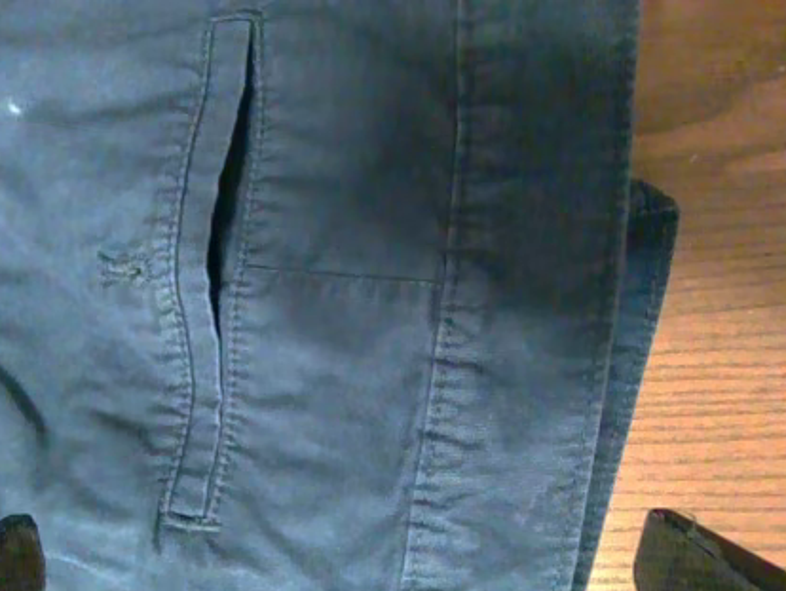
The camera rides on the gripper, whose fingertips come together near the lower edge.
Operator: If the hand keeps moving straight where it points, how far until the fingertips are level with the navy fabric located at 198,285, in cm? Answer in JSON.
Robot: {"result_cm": 11.7}
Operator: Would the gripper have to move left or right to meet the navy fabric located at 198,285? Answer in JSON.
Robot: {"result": "left"}
